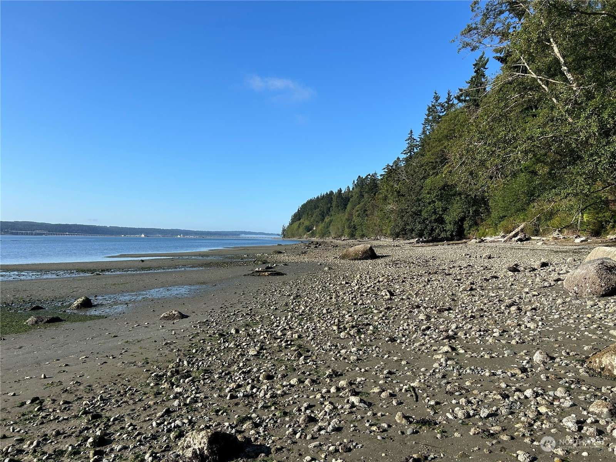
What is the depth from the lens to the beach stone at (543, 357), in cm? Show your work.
Edge pixels: (532, 357), (552, 358)
Real size across the line of sight ~ 37.4 cm
Size in the image = sqrt((552 - 532)**2 + (358 - 357)**2) = 20 px
Focal length ~ 310 px
Distance = focal length * real size / size in the image = 310 * 37.4 / 20 = 579.7 cm
